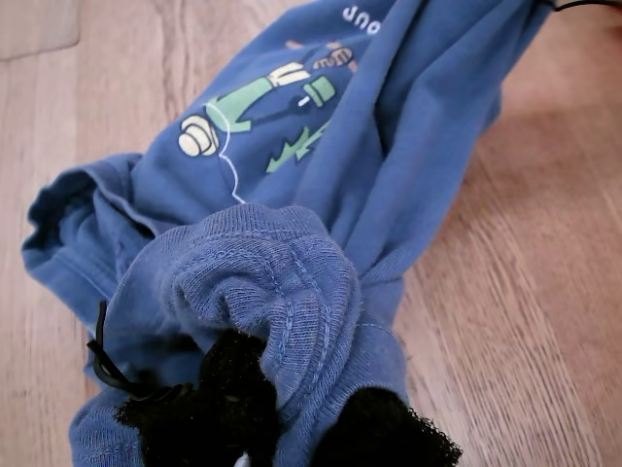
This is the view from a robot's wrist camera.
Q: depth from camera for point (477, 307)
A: approximately 8 in
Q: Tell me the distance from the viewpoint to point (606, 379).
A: approximately 7 in
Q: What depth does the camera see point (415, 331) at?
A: approximately 8 in
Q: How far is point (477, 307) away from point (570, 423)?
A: approximately 3 in
